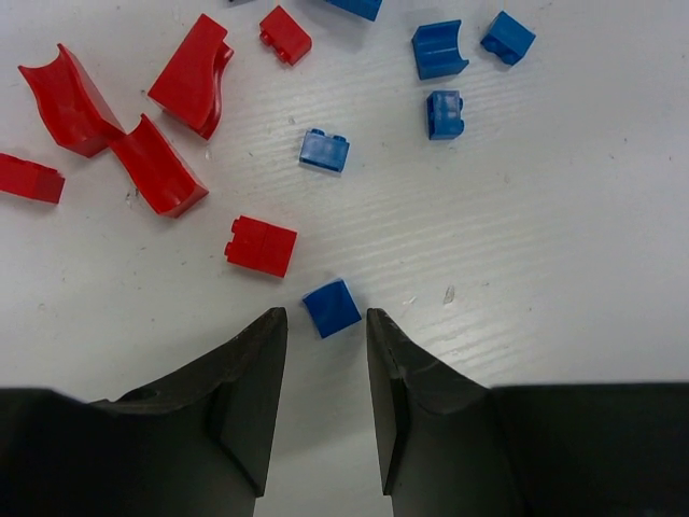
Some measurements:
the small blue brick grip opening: 16 millimeters
